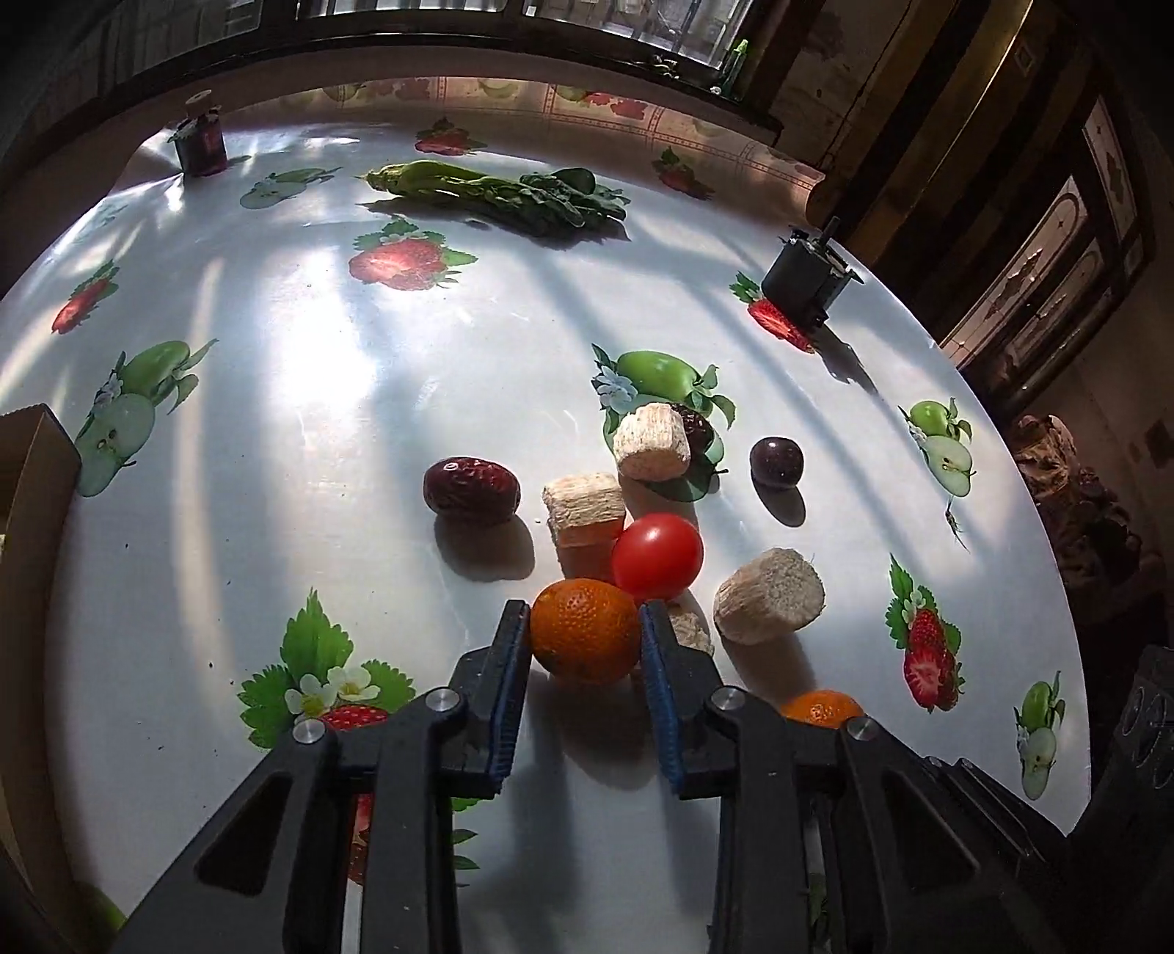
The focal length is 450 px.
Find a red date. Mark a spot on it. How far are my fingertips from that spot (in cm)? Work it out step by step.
Where the fingertips would meet: at (584, 612), depth ≈ 13.1 cm
Red date: at (462, 488), depth ≈ 13.4 cm
Ahead = object depth - fingertip depth = 13.4 - 13.1 = 0.3 cm
Right of the fingertips ≈ -3.7 cm
Down from the fingertips ≈ -3.7 cm
Straight-line distance = √(ahead² + right² + down²) = √(0.3² + (-3.7)² + (-3.7)²) = 5.2 cm
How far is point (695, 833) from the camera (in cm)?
11.4
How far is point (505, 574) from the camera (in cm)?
14.5
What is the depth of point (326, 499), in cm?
13.8
